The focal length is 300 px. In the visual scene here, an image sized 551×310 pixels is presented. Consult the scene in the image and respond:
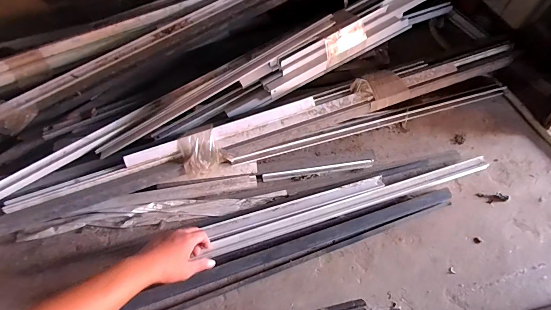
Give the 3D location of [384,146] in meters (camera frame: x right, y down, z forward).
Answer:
(0.279, -0.021, 0.760)

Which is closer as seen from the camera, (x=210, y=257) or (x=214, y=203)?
(x=210, y=257)

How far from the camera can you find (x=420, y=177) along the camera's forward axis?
0.704m

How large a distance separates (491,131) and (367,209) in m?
0.430

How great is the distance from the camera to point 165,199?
680 millimetres

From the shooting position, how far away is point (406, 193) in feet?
2.243

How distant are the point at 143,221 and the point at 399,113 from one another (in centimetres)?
67.4

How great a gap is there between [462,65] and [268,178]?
0.581 metres

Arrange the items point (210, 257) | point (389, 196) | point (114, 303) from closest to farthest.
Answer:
point (114, 303), point (210, 257), point (389, 196)

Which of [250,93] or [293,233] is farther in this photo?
[250,93]

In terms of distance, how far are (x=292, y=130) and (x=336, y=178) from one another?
158mm

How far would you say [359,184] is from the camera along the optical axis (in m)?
0.681

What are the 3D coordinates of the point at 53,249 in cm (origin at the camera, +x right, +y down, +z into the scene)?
(-49.4, 21.1, 66.1)

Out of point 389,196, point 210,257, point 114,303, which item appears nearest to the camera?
point 114,303

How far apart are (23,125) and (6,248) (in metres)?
0.289

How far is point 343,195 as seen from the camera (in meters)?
0.665

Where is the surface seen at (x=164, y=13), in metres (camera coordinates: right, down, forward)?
(-0.279, -0.355, 0.744)

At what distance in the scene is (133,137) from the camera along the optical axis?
677 mm

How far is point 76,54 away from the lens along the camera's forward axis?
0.721 metres

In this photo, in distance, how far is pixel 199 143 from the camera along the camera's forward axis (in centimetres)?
63.8

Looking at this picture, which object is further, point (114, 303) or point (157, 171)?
point (157, 171)

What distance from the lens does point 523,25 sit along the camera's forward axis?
32.19 inches

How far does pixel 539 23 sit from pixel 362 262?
81.8 cm
